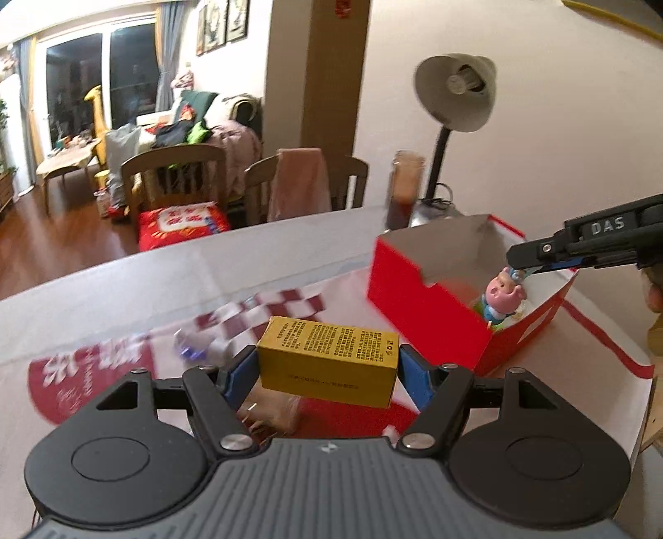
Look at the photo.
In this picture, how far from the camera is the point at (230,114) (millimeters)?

1730 millimeters from the camera.

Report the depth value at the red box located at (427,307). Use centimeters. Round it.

35 centimeters or so.

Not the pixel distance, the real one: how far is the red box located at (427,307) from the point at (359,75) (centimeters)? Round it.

Roughly 224 centimeters in a straight line.

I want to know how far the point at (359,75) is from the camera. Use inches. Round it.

The camera is 78 inches from the point at (359,75).

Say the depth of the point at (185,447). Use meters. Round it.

Roughly 0.05 meters from the viewpoint.

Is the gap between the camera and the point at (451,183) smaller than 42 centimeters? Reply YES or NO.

NO.

